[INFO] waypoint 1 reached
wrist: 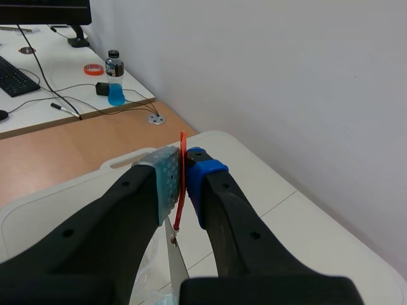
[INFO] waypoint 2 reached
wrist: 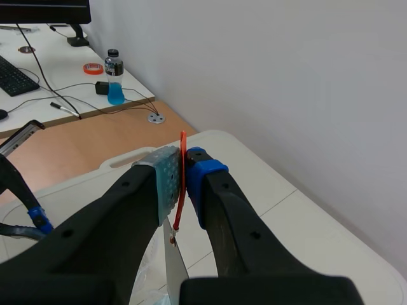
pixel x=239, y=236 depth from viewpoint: 6.5 centimeters.
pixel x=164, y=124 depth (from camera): 102.2 centimeters.
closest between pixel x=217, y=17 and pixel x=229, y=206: Pixel x=229, y=206.
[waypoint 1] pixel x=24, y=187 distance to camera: 69.8 centimeters.
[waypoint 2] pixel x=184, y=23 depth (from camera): 86.9 centimeters.
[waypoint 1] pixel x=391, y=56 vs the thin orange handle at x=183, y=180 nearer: The thin orange handle at x=183, y=180.
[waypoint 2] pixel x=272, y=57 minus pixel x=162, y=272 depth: 27.3 centimeters.
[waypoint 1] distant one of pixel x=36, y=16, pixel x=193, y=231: Pixel x=36, y=16.
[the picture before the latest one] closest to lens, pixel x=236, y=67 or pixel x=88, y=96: Pixel x=236, y=67.
